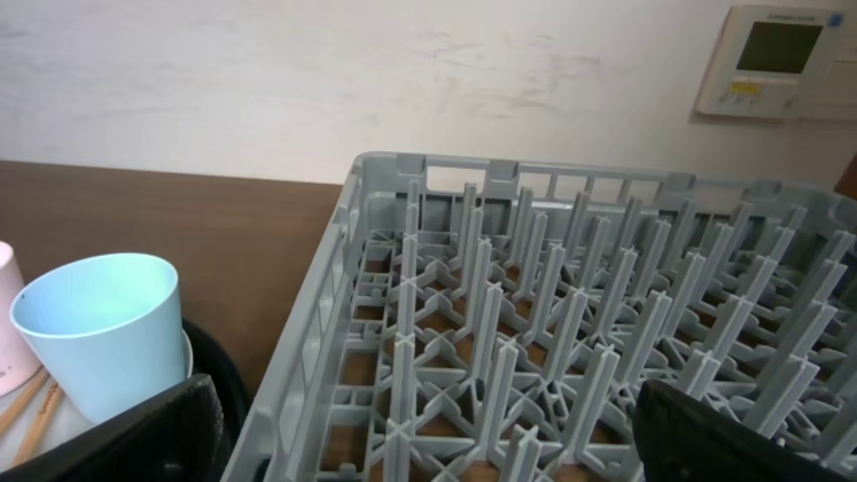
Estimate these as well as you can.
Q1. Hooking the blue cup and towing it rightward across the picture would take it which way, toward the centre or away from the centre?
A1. Toward the centre

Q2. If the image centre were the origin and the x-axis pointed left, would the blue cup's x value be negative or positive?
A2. Positive

